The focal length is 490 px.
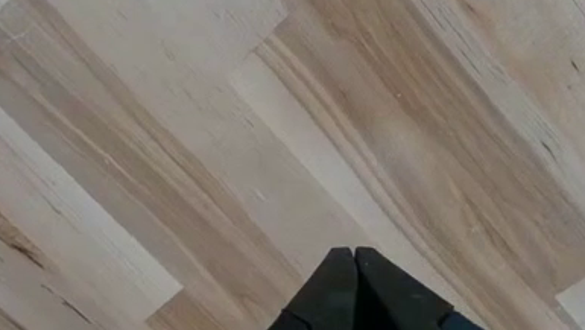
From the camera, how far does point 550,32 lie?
0.613 feet

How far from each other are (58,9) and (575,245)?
0.244 m

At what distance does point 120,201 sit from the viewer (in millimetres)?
237

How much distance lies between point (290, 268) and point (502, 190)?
101 millimetres

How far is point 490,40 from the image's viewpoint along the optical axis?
0.627ft

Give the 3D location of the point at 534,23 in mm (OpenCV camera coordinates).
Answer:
(93, -54, 187)

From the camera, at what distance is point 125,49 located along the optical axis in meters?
0.216

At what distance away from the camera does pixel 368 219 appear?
0.720 feet

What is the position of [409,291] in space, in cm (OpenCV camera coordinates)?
(2.0, 2.1, 8.1)

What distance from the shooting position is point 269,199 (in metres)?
0.224

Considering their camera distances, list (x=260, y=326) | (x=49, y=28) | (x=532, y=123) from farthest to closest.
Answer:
(x=260, y=326) > (x=49, y=28) > (x=532, y=123)

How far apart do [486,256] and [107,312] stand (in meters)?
0.191

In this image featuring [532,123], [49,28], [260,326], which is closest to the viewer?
[532,123]

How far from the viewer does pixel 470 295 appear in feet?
0.728

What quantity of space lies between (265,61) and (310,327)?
155 millimetres

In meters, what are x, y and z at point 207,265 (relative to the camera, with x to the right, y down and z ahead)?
(-0.041, 0.049, 0.239)

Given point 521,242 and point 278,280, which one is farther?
point 278,280

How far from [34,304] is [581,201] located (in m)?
0.272

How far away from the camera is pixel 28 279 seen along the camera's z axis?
25.8cm

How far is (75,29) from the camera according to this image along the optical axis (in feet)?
0.711

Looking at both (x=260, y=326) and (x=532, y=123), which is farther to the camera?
(x=260, y=326)

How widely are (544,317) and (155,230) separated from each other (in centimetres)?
18.7

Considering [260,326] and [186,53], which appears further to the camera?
[260,326]
